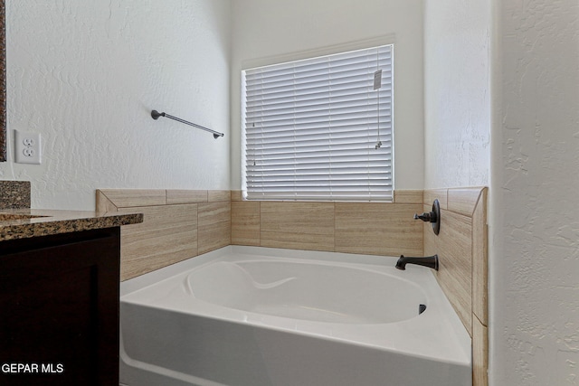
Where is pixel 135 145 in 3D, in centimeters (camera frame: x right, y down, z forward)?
(-77, -24, 141)

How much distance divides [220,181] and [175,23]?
40.7 inches

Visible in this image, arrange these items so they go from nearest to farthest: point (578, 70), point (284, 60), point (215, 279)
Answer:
point (578, 70)
point (215, 279)
point (284, 60)

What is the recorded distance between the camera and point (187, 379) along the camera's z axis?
3.58ft

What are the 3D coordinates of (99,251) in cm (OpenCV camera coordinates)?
(-45, 14, 67)

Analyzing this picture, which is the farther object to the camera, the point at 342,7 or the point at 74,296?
the point at 342,7

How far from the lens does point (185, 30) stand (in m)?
1.76

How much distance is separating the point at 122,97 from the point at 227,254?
1272mm

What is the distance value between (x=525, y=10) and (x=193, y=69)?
1706 mm

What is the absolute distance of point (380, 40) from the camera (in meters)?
1.85

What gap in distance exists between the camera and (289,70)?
6.89ft

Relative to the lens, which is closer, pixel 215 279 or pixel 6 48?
pixel 6 48

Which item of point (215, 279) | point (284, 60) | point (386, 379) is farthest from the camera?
point (284, 60)

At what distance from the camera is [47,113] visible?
105cm

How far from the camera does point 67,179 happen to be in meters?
1.11

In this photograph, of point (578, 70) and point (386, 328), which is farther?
point (386, 328)

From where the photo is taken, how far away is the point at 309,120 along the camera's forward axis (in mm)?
2039

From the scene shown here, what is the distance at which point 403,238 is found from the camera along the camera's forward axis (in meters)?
1.80

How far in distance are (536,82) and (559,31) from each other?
11 centimetres

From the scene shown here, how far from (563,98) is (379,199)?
1.29m

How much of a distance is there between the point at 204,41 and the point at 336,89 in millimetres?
972

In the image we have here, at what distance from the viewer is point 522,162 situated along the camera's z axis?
2.09ft

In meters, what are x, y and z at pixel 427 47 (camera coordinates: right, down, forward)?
(0.79, -0.83, 1.61)
